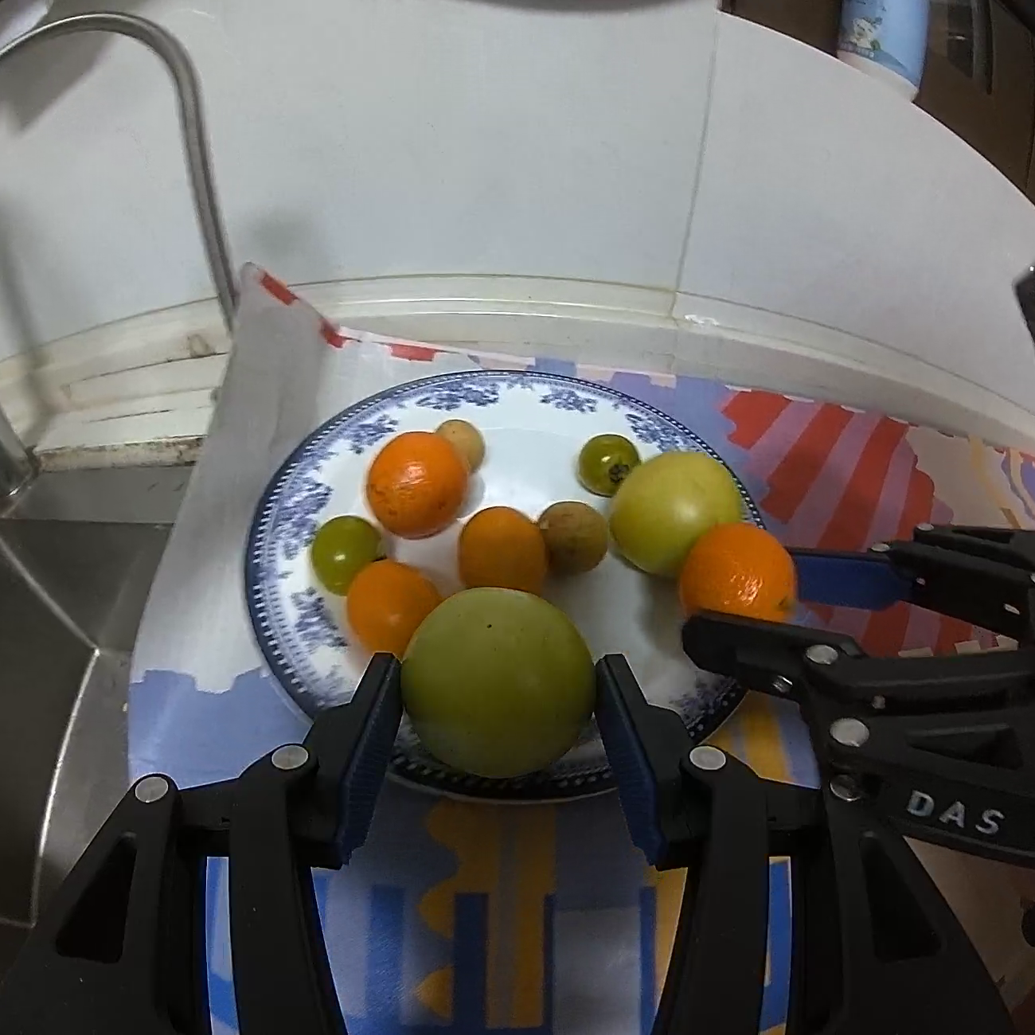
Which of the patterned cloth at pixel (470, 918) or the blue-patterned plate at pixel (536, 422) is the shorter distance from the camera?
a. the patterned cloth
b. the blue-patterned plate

a

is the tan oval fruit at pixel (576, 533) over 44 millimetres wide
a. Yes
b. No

b

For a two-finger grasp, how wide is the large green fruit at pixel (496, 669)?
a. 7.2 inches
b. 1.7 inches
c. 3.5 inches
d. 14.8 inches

b

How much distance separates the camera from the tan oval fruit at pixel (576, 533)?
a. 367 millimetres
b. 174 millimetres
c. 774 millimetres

b

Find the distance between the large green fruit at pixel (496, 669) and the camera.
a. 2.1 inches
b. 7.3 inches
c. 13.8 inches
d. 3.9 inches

d

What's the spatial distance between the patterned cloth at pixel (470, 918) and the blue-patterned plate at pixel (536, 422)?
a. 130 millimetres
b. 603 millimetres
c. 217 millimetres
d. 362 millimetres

c

